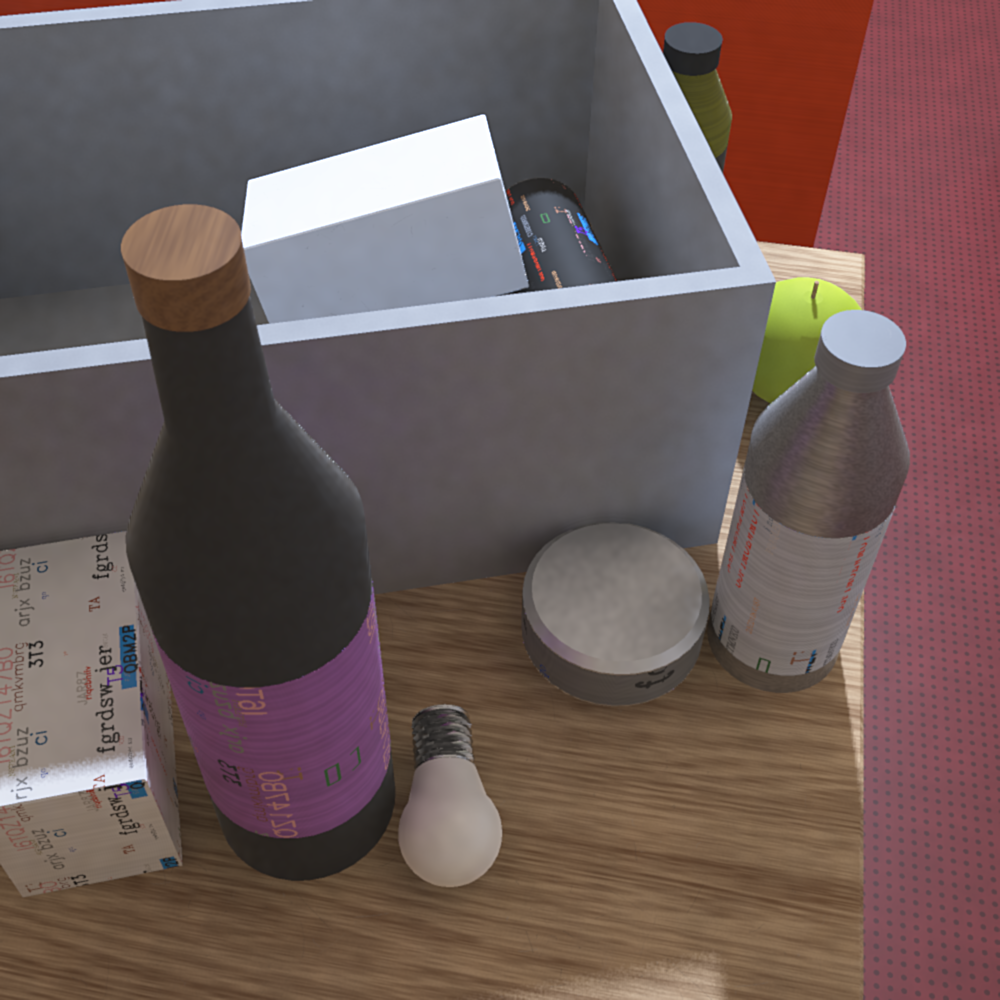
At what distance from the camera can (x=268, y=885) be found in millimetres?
532

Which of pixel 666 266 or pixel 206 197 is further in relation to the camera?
pixel 206 197

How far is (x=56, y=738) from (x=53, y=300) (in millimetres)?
350

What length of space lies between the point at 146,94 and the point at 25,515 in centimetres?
25.8

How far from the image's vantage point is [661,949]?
20.32 inches

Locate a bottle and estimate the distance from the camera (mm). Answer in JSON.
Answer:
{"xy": [812, 510], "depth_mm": 495}

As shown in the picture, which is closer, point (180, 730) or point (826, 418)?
point (826, 418)

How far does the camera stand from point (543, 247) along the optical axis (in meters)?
0.639

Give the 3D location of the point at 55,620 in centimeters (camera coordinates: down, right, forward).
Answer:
(4.9, -18.0, 52.4)

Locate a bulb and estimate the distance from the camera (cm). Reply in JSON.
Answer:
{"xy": [447, 803], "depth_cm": 51.0}

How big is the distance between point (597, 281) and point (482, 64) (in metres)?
0.167

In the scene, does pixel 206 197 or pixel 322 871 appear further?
pixel 206 197

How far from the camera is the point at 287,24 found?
661 mm

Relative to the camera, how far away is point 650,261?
65.6 centimetres

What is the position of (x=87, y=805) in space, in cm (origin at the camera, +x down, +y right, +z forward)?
(11.4, -15.4, 48.3)

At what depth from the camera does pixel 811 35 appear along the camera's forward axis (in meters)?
1.046

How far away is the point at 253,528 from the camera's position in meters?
0.377

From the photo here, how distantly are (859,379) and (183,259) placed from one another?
0.250 m

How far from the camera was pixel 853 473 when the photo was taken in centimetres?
48.4
